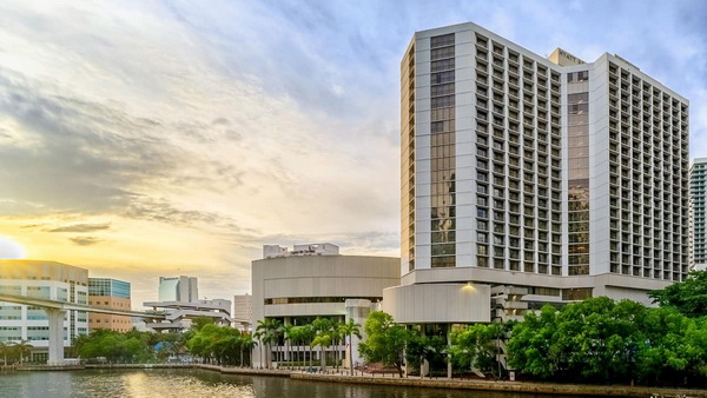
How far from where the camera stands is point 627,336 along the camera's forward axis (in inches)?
2798

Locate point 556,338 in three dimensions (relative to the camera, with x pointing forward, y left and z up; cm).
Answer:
(7256, -2427, -1667)

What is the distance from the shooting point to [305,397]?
73125 millimetres

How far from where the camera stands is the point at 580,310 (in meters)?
72.1

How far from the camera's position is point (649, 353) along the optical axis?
68.3 meters

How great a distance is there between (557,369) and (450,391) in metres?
13.9

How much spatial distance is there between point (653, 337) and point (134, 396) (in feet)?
212

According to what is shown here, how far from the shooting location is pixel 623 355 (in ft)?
236

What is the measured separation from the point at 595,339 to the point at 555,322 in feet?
18.3

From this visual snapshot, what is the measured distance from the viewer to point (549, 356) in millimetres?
73000

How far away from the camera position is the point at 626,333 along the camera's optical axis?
70938 millimetres

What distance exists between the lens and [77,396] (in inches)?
3091

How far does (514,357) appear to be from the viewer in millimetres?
75812

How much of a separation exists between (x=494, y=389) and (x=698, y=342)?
24.1 m

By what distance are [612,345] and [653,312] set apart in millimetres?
8605

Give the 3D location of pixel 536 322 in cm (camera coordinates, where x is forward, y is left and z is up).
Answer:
(7744, -2335, -1569)

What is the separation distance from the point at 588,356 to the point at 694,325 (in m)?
12.4

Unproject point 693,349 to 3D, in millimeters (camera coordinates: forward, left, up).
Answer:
(66375, -37127, -16408)
